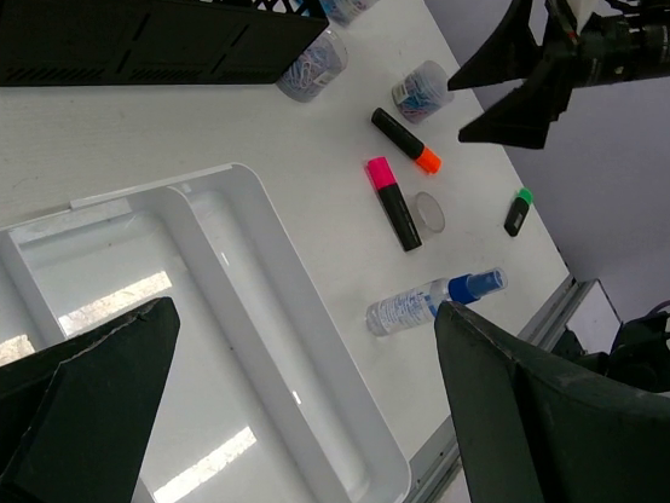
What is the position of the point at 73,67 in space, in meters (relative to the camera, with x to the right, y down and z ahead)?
(-0.173, -0.122, 0.307)

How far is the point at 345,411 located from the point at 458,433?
0.254 metres

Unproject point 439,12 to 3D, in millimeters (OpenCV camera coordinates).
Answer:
(185, -423, 846)

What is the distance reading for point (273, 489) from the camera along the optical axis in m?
0.314

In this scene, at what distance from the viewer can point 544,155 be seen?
81.4cm

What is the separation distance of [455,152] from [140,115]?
44.4cm

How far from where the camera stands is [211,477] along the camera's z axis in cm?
29.0

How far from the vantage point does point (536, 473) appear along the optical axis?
79mm

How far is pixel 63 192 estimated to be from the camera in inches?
11.69

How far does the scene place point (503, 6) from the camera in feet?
2.568

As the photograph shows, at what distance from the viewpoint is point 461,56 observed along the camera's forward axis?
84.5 cm

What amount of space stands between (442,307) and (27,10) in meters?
0.267

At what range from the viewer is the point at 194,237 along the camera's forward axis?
0.315 m

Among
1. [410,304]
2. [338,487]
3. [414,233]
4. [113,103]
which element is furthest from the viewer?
[414,233]

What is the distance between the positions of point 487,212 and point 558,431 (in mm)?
624

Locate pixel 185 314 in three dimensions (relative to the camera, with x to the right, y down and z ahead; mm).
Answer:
(-101, 43, 318)

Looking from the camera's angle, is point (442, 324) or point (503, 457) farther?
point (442, 324)

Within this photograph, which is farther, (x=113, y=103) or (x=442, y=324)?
(x=113, y=103)

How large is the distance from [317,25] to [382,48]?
26.1cm

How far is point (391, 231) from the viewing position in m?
0.506

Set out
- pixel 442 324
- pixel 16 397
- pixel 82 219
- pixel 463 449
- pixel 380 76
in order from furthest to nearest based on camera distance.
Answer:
pixel 380 76
pixel 82 219
pixel 442 324
pixel 463 449
pixel 16 397

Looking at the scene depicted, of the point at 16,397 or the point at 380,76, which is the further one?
the point at 380,76

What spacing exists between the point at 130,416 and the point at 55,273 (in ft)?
0.651
